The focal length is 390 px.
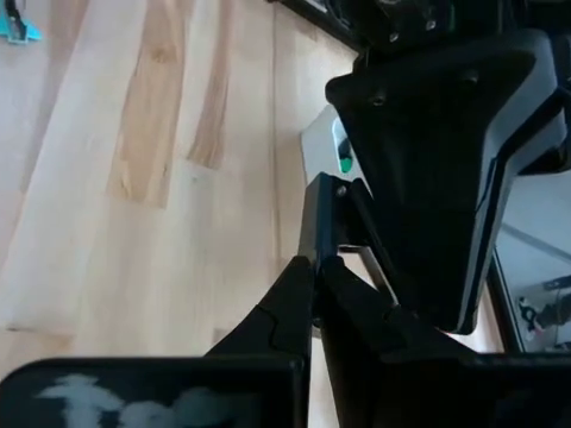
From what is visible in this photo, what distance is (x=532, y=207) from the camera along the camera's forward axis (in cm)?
319.3

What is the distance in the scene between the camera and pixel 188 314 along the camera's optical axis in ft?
0.880

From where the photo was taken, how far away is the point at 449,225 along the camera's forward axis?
11.3cm

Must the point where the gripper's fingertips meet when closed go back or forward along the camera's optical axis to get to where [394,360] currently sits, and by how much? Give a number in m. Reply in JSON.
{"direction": "back", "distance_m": 0.051}

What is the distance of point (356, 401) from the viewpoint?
0.076 metres

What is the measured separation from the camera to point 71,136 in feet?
0.876

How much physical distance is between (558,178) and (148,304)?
459.5 cm

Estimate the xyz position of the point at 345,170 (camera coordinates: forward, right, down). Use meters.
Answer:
(0.347, 0.053, -0.039)

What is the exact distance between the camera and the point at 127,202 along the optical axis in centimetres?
27.3

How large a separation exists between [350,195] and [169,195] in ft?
0.646

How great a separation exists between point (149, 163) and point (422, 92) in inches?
9.23

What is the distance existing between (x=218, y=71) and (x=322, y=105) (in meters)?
0.138

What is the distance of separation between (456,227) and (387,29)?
0.196 ft

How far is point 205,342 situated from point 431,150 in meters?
0.212

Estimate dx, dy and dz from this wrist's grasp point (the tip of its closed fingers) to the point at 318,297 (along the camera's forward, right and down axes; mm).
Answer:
(-13, -2, 3)

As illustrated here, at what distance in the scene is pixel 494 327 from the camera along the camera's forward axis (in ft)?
1.644

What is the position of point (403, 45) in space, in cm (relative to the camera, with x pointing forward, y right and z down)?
(10.8, 3.3, -4.7)

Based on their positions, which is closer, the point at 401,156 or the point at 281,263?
the point at 401,156

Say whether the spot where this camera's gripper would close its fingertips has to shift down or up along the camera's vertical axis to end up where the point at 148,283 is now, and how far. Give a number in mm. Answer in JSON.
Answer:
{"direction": "down", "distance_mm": 29}

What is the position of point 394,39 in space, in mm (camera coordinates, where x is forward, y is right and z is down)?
(108, 31, -49)

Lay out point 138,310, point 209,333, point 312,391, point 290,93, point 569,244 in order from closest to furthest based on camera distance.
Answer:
1. point 138,310
2. point 209,333
3. point 312,391
4. point 290,93
5. point 569,244

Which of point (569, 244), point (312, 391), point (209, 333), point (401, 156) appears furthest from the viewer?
point (569, 244)

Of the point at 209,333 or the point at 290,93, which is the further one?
the point at 290,93

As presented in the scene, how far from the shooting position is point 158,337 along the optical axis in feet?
0.822

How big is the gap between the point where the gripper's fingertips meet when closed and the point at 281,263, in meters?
0.226

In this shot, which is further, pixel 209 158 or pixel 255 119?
pixel 255 119

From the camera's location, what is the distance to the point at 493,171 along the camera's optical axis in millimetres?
116
